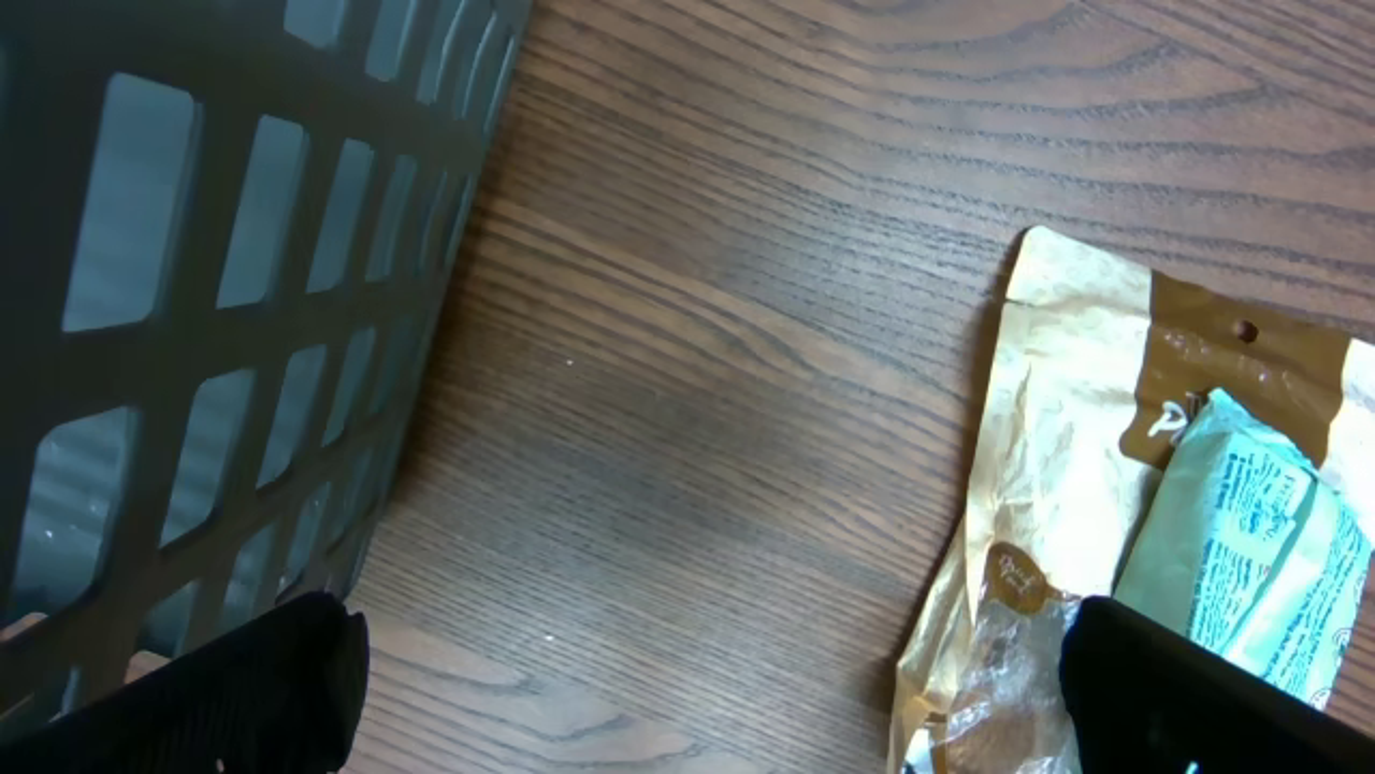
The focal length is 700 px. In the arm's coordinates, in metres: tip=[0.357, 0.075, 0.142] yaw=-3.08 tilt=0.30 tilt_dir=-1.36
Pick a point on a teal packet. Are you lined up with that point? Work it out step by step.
Teal packet: at (1242, 572)
Where the gripper would land: (707, 415)
Offset right in the picture ≈ 0.150 m
Offset up in the picture ≈ -0.032 m
Picture right, in the arm's axes = (cos(yaw), sin(yaw)) = (cos(-3.08), sin(-3.08)) = (-0.998, -0.062)
Picture up, in the arm's axes = (-sin(yaw), cos(yaw)) = (0.062, -0.998)
Move = offset right * picture right + offset up * picture up = 0.150 * (-0.998, -0.062) + (-0.032) * (0.062, -0.998) = (-0.152, 0.023) m
Target = tip + move = (0.357, 0.075) + (-0.152, 0.023) = (0.205, 0.098) m
Length of the move = sqrt((-0.152)^2 + 0.023^2) = 0.154 m
Lined up (within 0.02 m)? 0.154 >= 0.02, so no
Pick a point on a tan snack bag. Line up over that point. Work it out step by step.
Tan snack bag: at (1120, 340)
Where the gripper would land: (707, 415)
Offset right in the picture ≈ 0.128 m
Offset up in the picture ≈ 0.029 m
Picture right, in the arm's axes = (cos(yaw), sin(yaw)) = (cos(-3.08), sin(-3.08)) = (-0.998, -0.062)
Picture up, in the arm's axes = (-sin(yaw), cos(yaw)) = (0.062, -0.998)
Move = offset right * picture right + offset up * picture up = 0.128 * (-0.998, -0.062) + 0.029 * (0.062, -0.998) = (-0.126, -0.037) m
Target = tip + move = (0.357, 0.075) + (-0.126, -0.037) = (0.231, 0.038) m
Length of the move = sqrt((-0.126)^2 + (-0.037)^2) = 0.131 m
Lined up already (within 0.02 m)? 0.131 >= 0.02, so no
